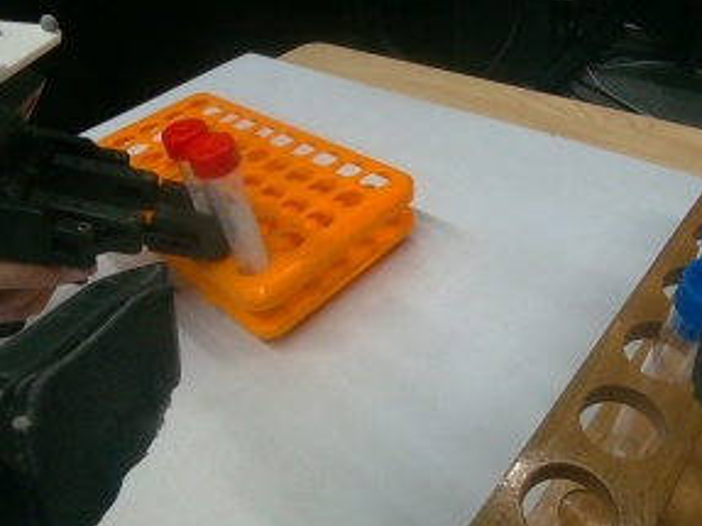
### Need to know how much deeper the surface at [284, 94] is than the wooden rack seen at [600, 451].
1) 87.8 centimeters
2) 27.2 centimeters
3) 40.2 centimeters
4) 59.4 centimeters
3

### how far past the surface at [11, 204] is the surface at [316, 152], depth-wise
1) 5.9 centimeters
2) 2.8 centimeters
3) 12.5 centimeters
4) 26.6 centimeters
3

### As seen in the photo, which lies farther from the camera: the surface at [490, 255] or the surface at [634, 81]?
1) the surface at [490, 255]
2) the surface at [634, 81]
2

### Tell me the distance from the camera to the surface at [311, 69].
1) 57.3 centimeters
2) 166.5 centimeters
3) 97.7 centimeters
1

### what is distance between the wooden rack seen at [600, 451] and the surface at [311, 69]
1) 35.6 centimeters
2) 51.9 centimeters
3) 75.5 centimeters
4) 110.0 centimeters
2

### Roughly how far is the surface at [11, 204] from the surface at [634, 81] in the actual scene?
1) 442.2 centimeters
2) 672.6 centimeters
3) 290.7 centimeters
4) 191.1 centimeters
4

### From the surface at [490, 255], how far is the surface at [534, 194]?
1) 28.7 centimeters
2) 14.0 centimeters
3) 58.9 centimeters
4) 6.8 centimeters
4

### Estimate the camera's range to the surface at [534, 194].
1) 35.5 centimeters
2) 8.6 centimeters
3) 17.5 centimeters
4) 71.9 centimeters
1

